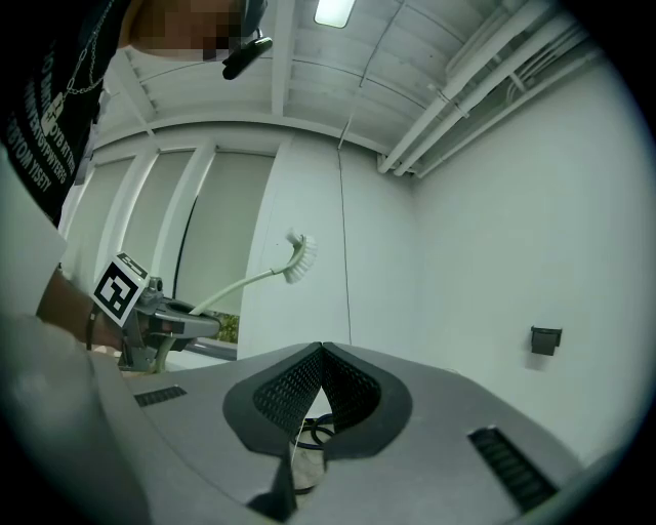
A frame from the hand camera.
Along the camera's viewing axis, pixel 388,311 is 1.253 m out.
The distance from the camera to pixel 214,232 comes out to 1.169 m.
The z-distance from the camera to pixel 456,308 is 0.960 m.
Depth-wise, of pixel 258,368 and pixel 217,199, the nearer is pixel 258,368.
Seen from the camera, pixel 327,257 lies at a depth of 1.190 m.
The distance from the camera to pixel 443,248 is 1.149 m.
The distance separating pixel 258,368 and pixel 456,308 is roughly 1.395 m.
